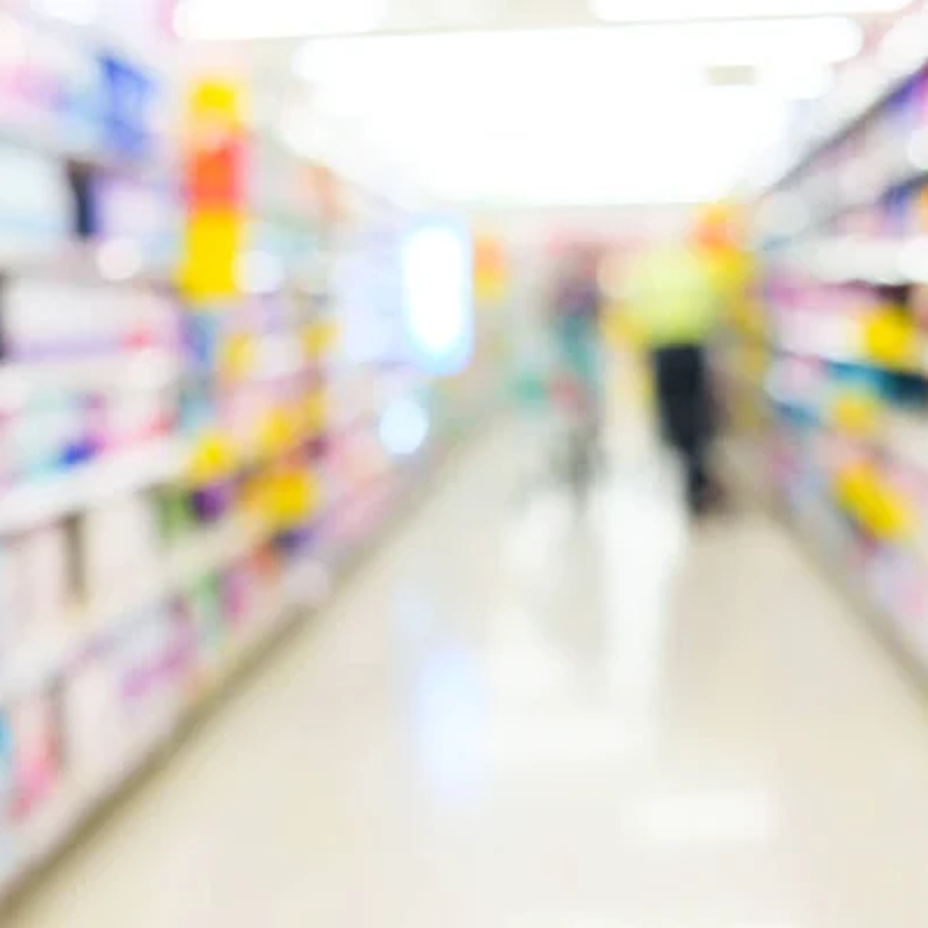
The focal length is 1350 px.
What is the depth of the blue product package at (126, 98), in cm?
371.5
